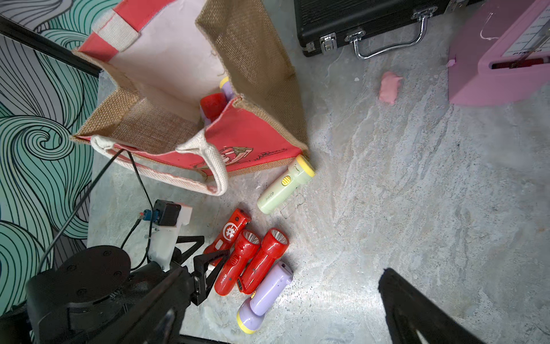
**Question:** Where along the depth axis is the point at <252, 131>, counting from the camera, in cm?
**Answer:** approx. 23.6 centimetres

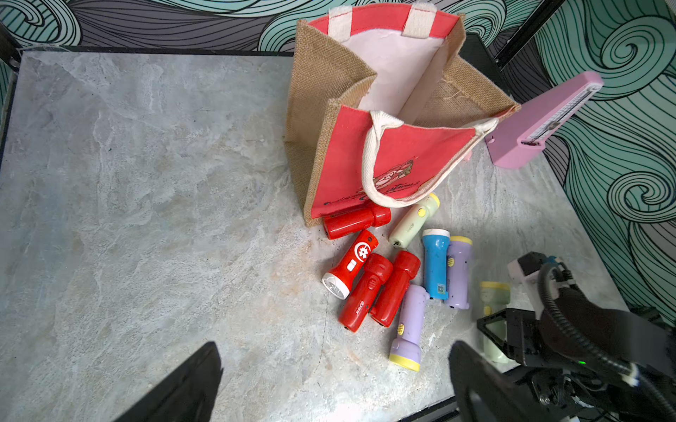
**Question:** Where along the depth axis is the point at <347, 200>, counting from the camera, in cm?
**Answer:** approx. 42.1 centimetres

